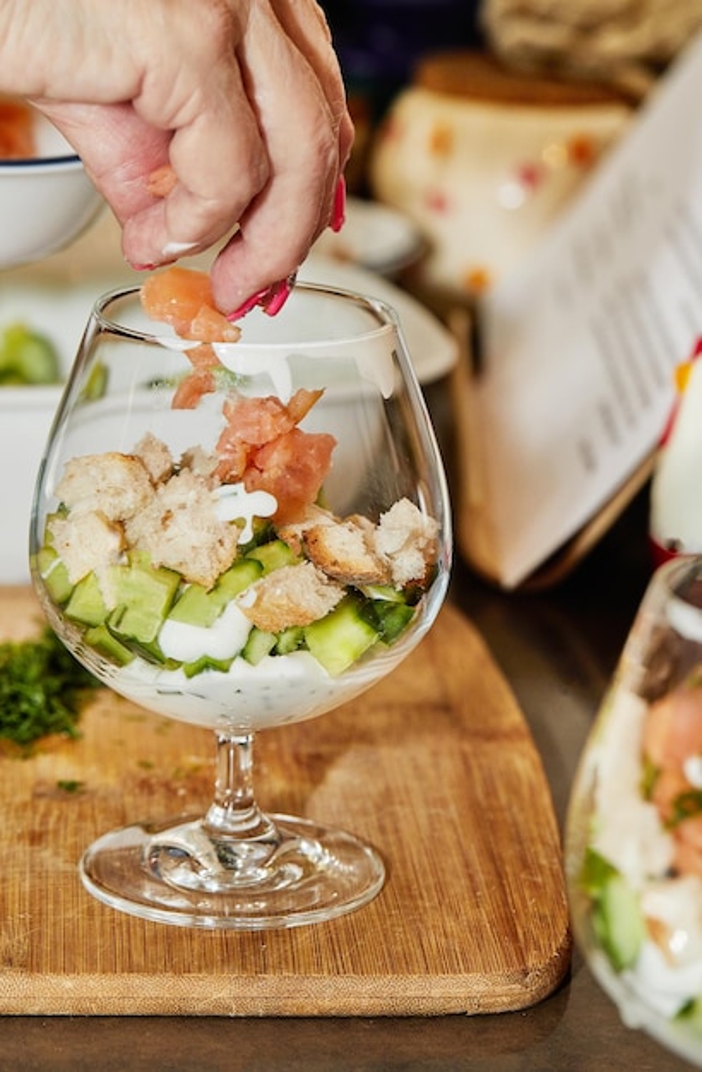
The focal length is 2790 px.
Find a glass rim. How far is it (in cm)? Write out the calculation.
Pixel: (255, 345)
Opposite edges: (95, 321), (396, 321)
Apparent size = 396 - 95 = 301 px
Real size ≈ 6.7 cm
Depth = focal length × real size / apparent size = 2790 × 6.7 / 301 = 62.1 cm
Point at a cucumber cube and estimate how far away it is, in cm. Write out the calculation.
Pixel: (618, 922)
Opposite edges: (613, 875), (624, 968)
Apparent size = √((624 - 613)² + (968 - 875)²) = 94 px
Real size ≈ 1.7 cm
Depth = focal length × real size / apparent size = 2790 × 1.7 / 94 = 50.5 cm
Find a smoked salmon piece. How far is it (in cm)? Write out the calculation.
Pixel: (187, 305)
Opposite edges: (148, 278), (237, 341)
Apparent size = √((237 - 148)² + (341 - 278)²) = 109 px
Real size ≈ 2.3 cm
Depth = focal length × real size / apparent size = 2790 × 2.3 / 109 = 58.9 cm
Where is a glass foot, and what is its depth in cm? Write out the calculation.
Pixel: (232, 874)
Opposite edges: (81, 874), (382, 877)
Apparent size = √((382 - 81)² + (877 - 874)²) = 301 px
Real size ≈ 6.8 cm
Depth = focal length × real size / apparent size = 2790 × 6.8 / 301 = 63.0 cm
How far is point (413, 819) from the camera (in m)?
0.658
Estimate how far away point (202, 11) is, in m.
0.544
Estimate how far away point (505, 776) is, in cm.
68.1
